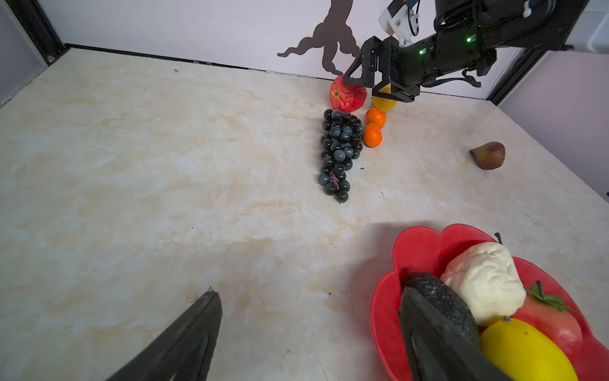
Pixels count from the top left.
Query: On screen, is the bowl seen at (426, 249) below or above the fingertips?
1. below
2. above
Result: 2.
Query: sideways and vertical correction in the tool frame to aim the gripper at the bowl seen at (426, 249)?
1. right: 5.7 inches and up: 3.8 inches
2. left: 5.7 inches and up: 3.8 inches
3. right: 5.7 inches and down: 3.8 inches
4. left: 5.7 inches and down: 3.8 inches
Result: 3.
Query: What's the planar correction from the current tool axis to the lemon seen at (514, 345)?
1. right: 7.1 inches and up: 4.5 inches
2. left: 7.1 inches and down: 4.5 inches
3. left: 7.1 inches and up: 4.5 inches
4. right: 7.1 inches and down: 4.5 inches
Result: 4.
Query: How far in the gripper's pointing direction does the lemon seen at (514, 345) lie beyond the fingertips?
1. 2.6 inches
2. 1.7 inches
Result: 2.
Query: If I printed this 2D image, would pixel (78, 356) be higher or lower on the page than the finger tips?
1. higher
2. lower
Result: 2.
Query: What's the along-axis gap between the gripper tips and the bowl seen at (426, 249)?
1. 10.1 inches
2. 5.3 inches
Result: 2.
